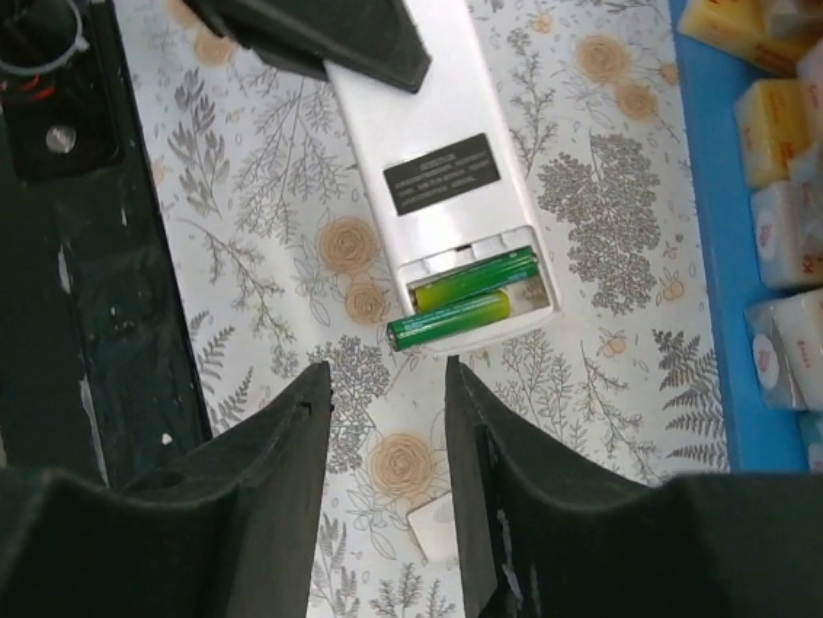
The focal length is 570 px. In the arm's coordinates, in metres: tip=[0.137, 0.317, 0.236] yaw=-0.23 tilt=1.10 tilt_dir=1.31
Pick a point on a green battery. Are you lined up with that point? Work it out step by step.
Green battery: pixel (516, 265)
Where the gripper would land if lowered vertically: (371, 408)
Error right in the picture ≈ 0.045 m
Error up in the picture ≈ 0.039 m
Picture right, in the arm's axes = (cos(yaw), sin(yaw)) = (cos(-0.23), sin(-0.23)) = (0.974, -0.228)
Picture up, in the arm's axes = (-sin(yaw), cos(yaw)) = (0.228, 0.974)
Move = error right × picture right + error up × picture up = 0.045 × (0.974, -0.228) + 0.039 × (0.228, 0.974) = (0.053, 0.028) m
Target = tip + move = (0.137, 0.317) + (0.053, 0.028) = (0.190, 0.345) m
Distance to move = √(0.053² + 0.028²) = 0.060 m
Lined up (within 0.02 m)? 0.060 ≥ 0.02, so no
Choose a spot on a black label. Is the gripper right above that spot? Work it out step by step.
Black label: pixel (458, 169)
Where the gripper would land if lowered vertically: (371, 408)
Error right in the picture ≈ 0.025 m
Error up in the picture ≈ 0.070 m
Picture right, in the arm's axes = (cos(yaw), sin(yaw)) = (cos(-0.23), sin(-0.23)) = (0.974, -0.228)
Picture up, in the arm's axes = (-sin(yaw), cos(yaw)) = (0.228, 0.974)
Move = error right × picture right + error up × picture up = 0.025 × (0.974, -0.228) + 0.070 × (0.228, 0.974) = (0.040, 0.062) m
Target = tip + move = (0.137, 0.317) + (0.040, 0.062) = (0.177, 0.379) m
Distance to move = √(0.040² + 0.062²) = 0.074 m
Lined up (within 0.02 m)? 0.074 ≥ 0.02, so no
